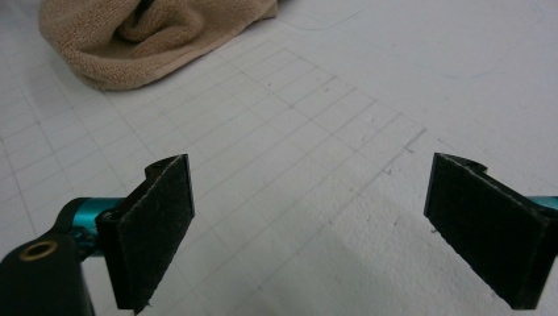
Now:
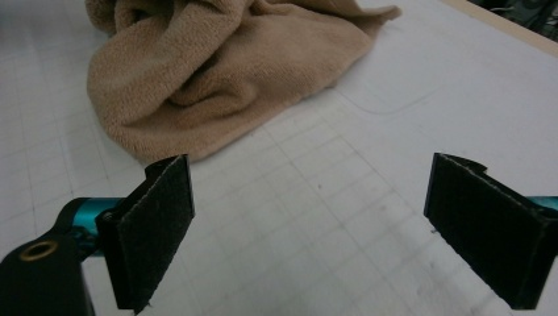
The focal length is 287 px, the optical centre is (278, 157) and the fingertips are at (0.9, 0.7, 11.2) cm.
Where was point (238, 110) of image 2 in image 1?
[189, 40]
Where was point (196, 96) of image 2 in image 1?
[147, 29]
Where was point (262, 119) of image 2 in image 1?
[212, 46]
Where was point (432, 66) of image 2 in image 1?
out of view
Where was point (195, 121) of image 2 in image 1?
[149, 52]
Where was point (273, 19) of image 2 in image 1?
out of view
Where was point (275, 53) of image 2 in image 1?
out of view
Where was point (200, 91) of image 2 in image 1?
[150, 23]
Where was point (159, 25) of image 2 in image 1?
out of view
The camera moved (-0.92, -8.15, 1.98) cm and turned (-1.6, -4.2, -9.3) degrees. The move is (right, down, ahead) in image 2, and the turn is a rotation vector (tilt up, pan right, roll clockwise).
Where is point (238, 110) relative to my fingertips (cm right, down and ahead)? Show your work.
In image 1: (189, 40)
Lens distortion: small
Corrected for the turn = (189, 40) rotated by (1.6, 4.2, 9.3) degrees = (231, 22)
Shift in y = 22 - 110 = -88 px
Pixels from centre = 22 - 157 = -135 px
Depth = (focal length * move down - pixels from centre * move ahead) / shift = (287 * (-8.15) - (-135) * 1.98) / (-88) = (-2339.05 - (-267.3)) / (-88) = -2071.75 / (-88) = 23.5 cm
Right of the camera = (x - centre x) * depth / focal length = (238 - 278) * 23.5 / 287 = -3.3 cm
Down from the camera = (y - centre y) * depth / focal length = (110 - 157) * 23.5 / 287 = -3.8 cm
From the fingertips = (right, down, depth) - fingertips = (-3.3, -3.8, 23.5) - (0.9, 0.7, 11.2) = (-4.2, -4.5, 12.3) cm
If I closed now, would that point be between the fingertips? no
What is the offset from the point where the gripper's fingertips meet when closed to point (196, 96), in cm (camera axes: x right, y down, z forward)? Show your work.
In image 1: (147, 29)
Lens distortion: small
Corrected for the turn = (147, 29) rotated by (1.6, 4.2, 9.3) degrees = (192, 5)
Shift in y = 5 - 96 = -91 px
Pixels from centre = 5 - 157 = -152 px
Depth = (focal length * move down - pixels from centre * move ahead) / shift = (287 * (-8.15) - (-152) * 1.98) / (-91) = (-2339.05 - (-300.96)) / (-91) = -2038.09 / (-91) = 22.4 cm
Right of the camera = (x - centre x) * depth / focal length = (196 - 278) * 22.4 / 287 = -6.4 cm
Down from the camera = (y - centre y) * depth / focal length = (96 - 157) * 22.4 / 287 = -4.8 cm
From the fingertips = (right, down, depth) - fingertips = (-6.4, -4.8, 22.4) - (0.9, 0.7, 11.2) = (-7.3, -5.5, 11.2) cm
If I closed now, would that point be between the fingertips? no
